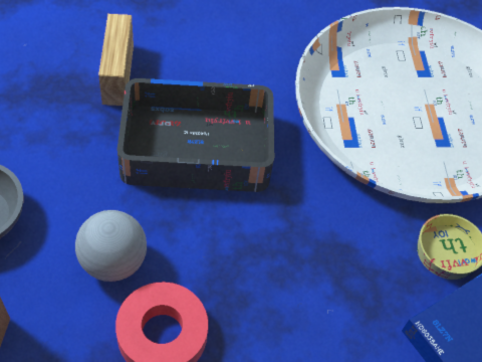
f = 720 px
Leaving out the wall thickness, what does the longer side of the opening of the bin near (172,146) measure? 4.9 inches
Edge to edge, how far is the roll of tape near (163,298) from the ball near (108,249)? 0.5 inches
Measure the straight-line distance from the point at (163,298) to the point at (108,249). 2.3 inches
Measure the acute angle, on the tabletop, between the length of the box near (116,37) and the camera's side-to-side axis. 90°
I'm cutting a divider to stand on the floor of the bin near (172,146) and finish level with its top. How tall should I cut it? 1.3 inches
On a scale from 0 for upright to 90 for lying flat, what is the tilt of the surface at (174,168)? 0°
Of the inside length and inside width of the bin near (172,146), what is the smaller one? 3.3 inches
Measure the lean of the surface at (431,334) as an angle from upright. 89°
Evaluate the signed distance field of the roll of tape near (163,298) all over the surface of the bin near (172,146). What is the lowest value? 4.0 inches
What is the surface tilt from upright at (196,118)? 90°
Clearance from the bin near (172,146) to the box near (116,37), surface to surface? 0.2 inches
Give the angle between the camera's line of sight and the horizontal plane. 56°
